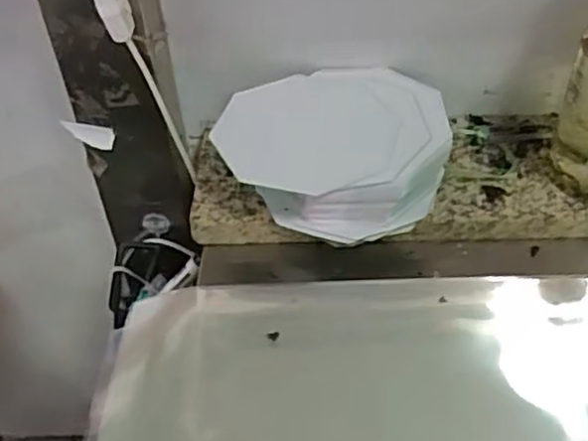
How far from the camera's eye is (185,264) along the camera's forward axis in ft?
2.198

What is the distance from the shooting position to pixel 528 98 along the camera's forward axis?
24.65 inches

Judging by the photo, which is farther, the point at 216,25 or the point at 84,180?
the point at 84,180

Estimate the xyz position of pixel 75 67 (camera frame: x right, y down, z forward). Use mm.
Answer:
(-171, -121, 542)

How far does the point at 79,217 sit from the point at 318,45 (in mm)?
320

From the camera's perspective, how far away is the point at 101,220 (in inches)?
28.64

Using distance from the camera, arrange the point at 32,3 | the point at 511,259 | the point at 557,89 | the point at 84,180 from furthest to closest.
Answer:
the point at 84,180
the point at 557,89
the point at 511,259
the point at 32,3

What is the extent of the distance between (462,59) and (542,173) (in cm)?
12.2

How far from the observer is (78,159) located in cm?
65.5

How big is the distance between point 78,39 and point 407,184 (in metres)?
0.272

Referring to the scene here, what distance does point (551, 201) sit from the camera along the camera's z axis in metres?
0.552

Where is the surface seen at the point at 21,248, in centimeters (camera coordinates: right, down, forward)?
(-29.2, 2.8, 76.2)

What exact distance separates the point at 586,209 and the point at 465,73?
160 mm

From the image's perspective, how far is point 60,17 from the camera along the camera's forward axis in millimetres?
508

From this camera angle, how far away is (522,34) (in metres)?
0.566

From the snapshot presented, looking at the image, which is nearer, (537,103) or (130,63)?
(130,63)

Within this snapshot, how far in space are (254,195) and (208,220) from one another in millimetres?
42

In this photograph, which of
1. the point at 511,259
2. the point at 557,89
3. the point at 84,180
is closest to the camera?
the point at 511,259

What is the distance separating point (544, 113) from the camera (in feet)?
2.085

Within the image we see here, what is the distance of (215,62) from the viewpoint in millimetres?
589

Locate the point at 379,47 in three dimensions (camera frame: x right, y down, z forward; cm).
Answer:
(7.4, -14.8, 57.3)

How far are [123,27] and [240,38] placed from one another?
4.62 inches
